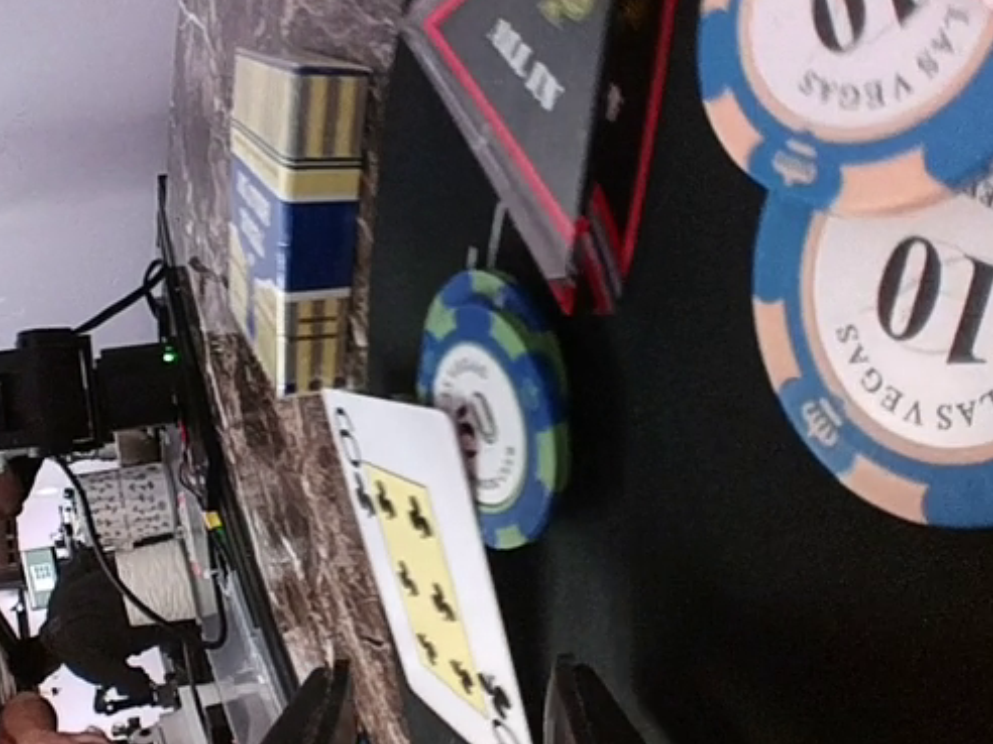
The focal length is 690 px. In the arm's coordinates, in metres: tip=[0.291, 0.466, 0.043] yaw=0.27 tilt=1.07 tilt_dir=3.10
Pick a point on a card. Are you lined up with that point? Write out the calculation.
Card: at (398, 450)
Going straight down, the gripper lands at: (583, 646)
Offset right in the picture ≈ -0.043 m
Offset up in the picture ≈ 0.024 m
Picture right, in the arm's axes = (cos(yaw), sin(yaw)) = (cos(0.27), sin(0.27)) = (0.964, 0.267)
Picture up, in the arm's axes = (-sin(yaw), cos(yaw)) = (-0.267, 0.964)
Move = offset right × picture right + offset up × picture up = -0.043 × (0.964, 0.267) + 0.024 × (-0.267, 0.964) = (-0.048, 0.012) m
Goal = tip + move = (0.291, 0.466) + (-0.048, 0.012) = (0.243, 0.478) m
Distance to move = √((-0.048)² + 0.012²) = 0.049 m
Lined up (within 0.02 m)? 0.049 ≥ 0.02, so no
